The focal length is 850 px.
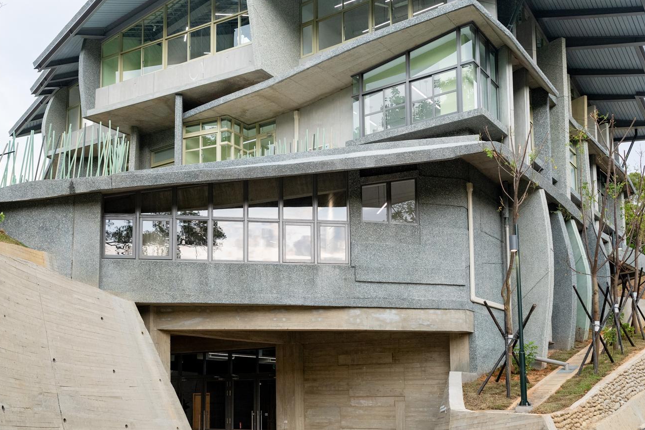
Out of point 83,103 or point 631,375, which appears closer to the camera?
point 631,375

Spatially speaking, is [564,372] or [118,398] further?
[564,372]

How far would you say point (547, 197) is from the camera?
24433 millimetres

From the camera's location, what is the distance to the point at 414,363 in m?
21.4

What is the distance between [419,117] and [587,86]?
14184mm

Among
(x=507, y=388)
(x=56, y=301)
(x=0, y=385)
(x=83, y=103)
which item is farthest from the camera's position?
(x=83, y=103)

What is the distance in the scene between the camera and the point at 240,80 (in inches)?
984

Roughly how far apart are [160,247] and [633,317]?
13.3 metres

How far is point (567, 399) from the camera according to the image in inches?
679

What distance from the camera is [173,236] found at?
2015 centimetres

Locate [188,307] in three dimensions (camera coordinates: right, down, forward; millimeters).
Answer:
(-3124, 2150, 20033)

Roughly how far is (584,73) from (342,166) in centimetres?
1616

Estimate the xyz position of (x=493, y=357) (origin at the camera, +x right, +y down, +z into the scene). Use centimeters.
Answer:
(426, 356, 2140)

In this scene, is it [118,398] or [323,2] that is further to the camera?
[323,2]

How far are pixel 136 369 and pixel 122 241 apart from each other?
13.8 feet

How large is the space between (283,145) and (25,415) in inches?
563

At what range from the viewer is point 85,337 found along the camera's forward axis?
602 inches

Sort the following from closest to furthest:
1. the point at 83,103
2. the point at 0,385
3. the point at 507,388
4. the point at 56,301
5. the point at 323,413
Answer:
the point at 0,385, the point at 56,301, the point at 507,388, the point at 323,413, the point at 83,103

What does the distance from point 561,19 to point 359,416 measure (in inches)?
563

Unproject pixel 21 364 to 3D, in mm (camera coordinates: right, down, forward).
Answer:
(-4321, 2143, 12369)

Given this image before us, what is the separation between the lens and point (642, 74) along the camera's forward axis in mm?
31682

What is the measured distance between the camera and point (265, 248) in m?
20.2

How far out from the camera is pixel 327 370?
74.0ft
